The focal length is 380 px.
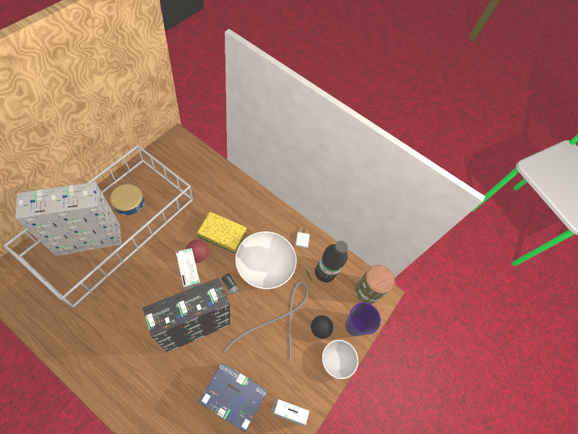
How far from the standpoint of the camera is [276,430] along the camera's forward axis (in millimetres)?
867

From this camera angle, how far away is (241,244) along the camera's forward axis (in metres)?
1.017

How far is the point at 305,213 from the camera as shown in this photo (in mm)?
1637

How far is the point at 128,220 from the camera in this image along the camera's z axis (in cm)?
105.3

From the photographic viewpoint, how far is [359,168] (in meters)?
1.219

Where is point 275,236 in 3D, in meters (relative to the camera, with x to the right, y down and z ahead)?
(-0.037, 0.055, 1.051)

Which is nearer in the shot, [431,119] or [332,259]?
[332,259]

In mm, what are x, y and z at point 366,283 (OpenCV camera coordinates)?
(193, 166, 953)

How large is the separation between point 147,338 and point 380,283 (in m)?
0.582

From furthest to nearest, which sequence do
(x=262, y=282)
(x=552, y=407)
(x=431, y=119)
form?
(x=431, y=119) → (x=552, y=407) → (x=262, y=282)

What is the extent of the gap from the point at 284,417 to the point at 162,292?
423 mm

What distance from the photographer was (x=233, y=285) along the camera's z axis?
981mm

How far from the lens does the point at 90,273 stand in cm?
89.8

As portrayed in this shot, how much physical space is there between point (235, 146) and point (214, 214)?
0.625 meters

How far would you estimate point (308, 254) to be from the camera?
42.38 inches

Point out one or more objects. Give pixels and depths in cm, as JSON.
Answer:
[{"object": "battery", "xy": [230, 283], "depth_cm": 98.2}, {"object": "bottle", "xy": [331, 261], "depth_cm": 93.0}, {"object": "bowl", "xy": [339, 359], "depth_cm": 95.3}, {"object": "sponge", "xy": [222, 232], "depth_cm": 104.3}]

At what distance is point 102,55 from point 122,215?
0.416m

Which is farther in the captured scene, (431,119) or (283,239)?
(431,119)
